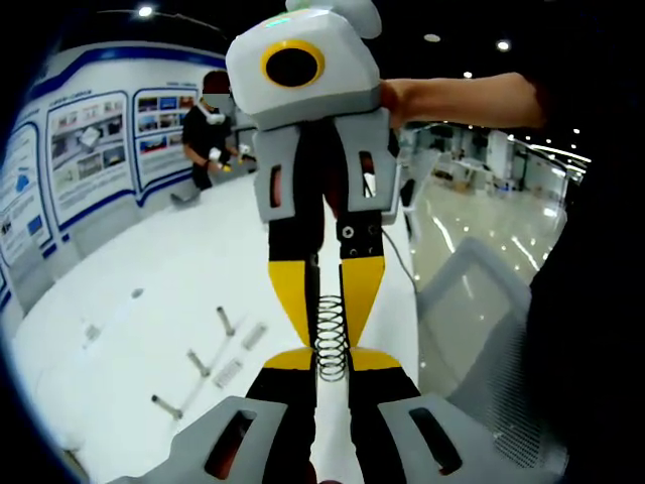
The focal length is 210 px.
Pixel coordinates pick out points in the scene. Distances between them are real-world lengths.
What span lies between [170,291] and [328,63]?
0.495 m

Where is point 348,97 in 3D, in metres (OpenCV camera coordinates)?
(0.011, -0.075, 0.088)

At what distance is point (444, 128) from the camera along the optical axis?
510.3 cm

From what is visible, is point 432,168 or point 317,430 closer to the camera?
point 317,430

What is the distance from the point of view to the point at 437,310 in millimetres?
329

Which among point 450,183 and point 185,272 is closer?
point 185,272

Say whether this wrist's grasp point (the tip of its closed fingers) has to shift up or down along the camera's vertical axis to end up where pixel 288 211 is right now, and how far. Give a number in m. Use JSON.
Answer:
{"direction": "up", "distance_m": 0.077}

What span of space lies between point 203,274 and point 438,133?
7.043 meters

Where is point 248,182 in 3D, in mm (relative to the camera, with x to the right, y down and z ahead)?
(-520, -436, 1327)

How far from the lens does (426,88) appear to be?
14.7 cm

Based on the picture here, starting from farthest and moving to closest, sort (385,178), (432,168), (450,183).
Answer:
(450,183) → (432,168) → (385,178)

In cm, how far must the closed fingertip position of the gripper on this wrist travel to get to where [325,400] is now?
16.8

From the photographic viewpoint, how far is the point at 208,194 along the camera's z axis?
3.619ft

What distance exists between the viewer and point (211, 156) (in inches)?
45.10

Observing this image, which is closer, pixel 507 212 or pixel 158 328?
pixel 158 328

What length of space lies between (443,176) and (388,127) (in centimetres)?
604.6

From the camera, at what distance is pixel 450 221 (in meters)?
3.043

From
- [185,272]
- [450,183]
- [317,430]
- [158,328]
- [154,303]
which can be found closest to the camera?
[317,430]

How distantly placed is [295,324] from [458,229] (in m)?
3.362

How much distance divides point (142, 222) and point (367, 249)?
1141mm

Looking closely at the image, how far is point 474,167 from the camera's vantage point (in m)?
4.378

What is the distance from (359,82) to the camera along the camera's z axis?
7.9 centimetres

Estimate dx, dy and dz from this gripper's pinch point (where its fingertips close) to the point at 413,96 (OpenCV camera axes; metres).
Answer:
(0.079, -0.199, 0.036)

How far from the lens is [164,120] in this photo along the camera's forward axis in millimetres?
1509

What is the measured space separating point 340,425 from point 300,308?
7.90 inches

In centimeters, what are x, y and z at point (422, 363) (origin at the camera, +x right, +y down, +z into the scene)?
(15.1, 18.2, 27.3)

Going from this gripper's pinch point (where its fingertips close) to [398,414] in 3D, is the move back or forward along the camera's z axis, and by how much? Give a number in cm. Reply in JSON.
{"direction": "back", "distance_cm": 6.8}
